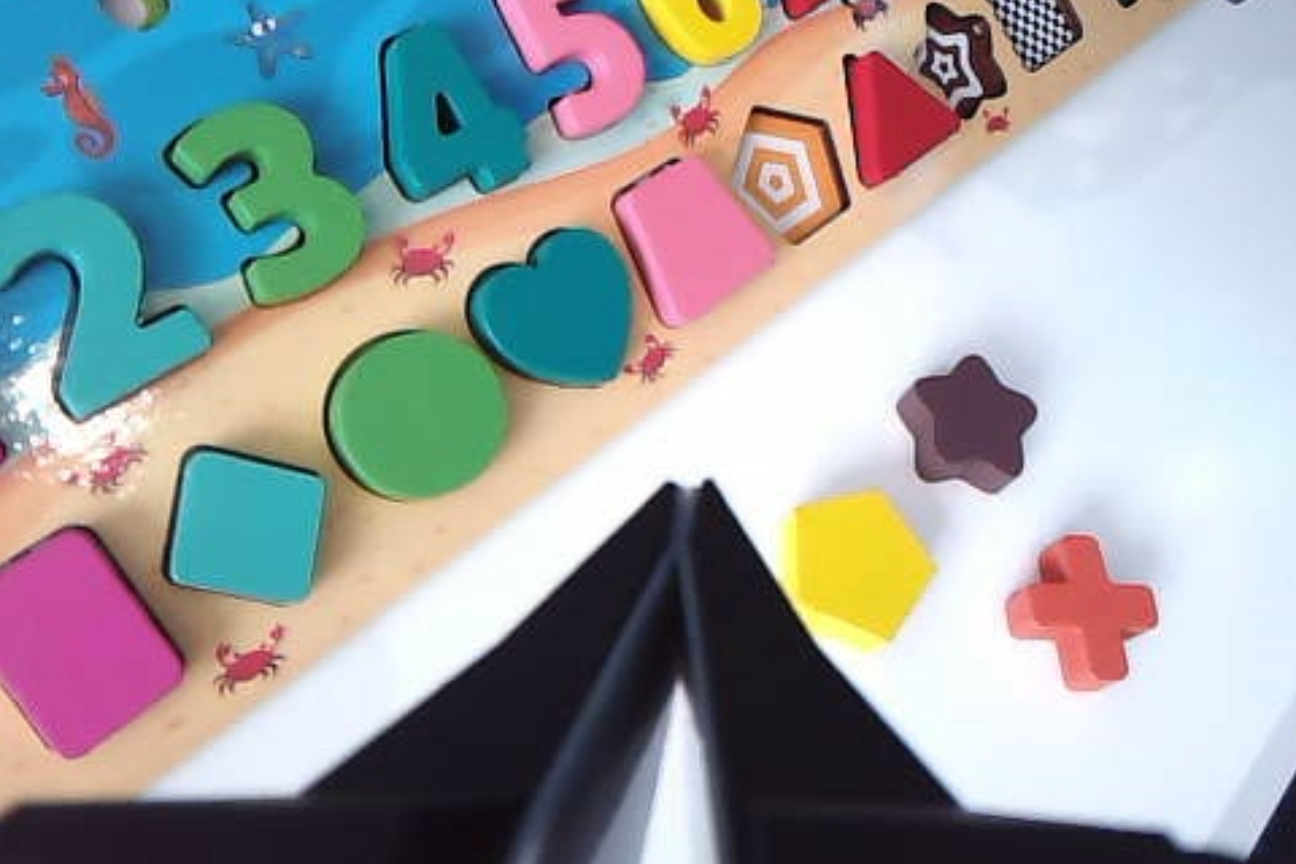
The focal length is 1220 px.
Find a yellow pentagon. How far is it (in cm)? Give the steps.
Pixel: (854, 562)
Endpoints: (809, 502), (898, 631)
Apparent size = √((898 − 809)² + (631 − 502)²) = 157 px
Real size ≈ 3.5 cm
Distance from the camera = focal length × real size / apparent size = 1220 × 3.5 / 157 = 27.2 cm
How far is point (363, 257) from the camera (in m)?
0.247
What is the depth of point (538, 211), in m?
0.270
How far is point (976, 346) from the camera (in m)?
0.341
